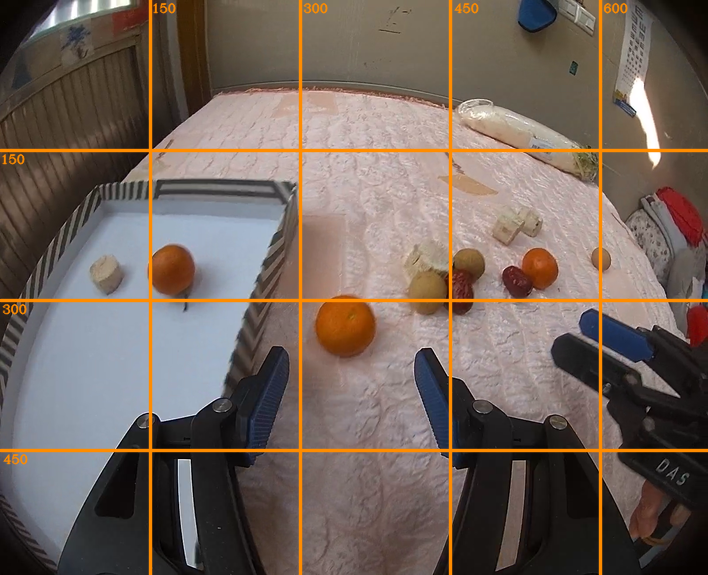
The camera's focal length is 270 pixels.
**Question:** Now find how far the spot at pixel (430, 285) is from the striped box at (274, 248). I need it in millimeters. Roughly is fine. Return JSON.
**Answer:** {"estimate_mm": 93}

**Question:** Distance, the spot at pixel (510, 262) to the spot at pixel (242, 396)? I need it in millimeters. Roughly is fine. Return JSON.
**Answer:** {"estimate_mm": 224}

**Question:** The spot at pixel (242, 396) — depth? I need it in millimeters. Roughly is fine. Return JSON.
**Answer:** {"estimate_mm": 82}

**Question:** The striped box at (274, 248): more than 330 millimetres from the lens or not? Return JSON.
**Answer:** {"estimate": false}

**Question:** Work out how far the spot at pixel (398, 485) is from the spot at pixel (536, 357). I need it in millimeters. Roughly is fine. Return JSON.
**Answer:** {"estimate_mm": 127}

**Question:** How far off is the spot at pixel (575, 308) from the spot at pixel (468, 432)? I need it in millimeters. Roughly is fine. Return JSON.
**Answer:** {"estimate_mm": 206}

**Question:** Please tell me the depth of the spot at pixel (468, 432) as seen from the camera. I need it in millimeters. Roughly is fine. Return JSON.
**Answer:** {"estimate_mm": 68}

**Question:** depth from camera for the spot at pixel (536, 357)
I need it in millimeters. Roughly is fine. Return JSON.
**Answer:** {"estimate_mm": 155}

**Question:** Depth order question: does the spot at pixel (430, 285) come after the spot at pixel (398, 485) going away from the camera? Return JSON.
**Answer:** {"estimate": true}

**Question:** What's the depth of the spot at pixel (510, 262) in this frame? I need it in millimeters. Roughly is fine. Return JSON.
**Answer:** {"estimate_mm": 207}

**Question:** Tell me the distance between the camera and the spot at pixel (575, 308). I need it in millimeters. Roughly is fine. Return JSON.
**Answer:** {"estimate_mm": 184}

